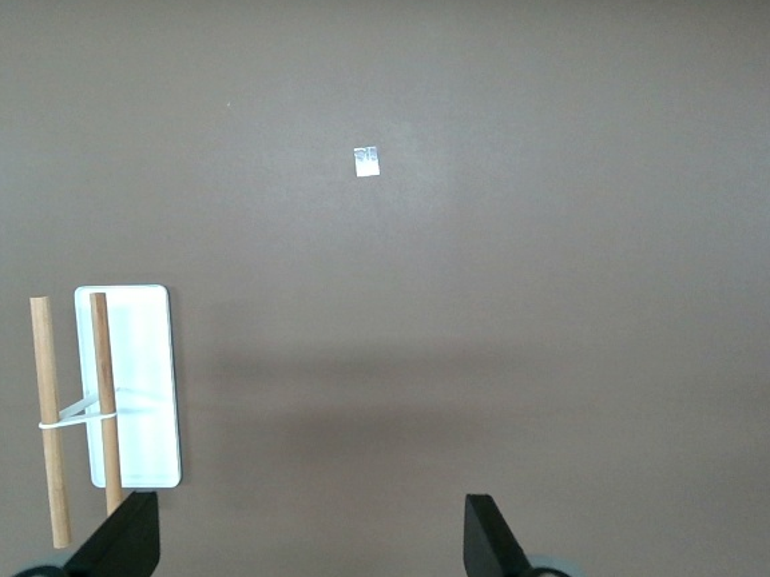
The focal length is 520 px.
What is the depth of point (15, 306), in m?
0.594
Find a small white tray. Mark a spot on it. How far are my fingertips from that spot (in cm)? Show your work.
Where the fingertips would meet: pixel (313, 504), depth ≈ 16.4 cm
Small white tray: pixel (138, 309), depth ≈ 58.3 cm
Forward = object depth − fingertip depth = 58.3 − 16.4 = 41.9 cm
Right of the fingertips ≈ -22.4 cm
Down from the fingertips ≈ -6.2 cm
Distance = √(forward² + right² + down²) = √(41.9² + (-22.4)² + (-6.2)²) = 47.9 cm
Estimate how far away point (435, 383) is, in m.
0.587
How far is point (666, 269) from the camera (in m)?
0.562
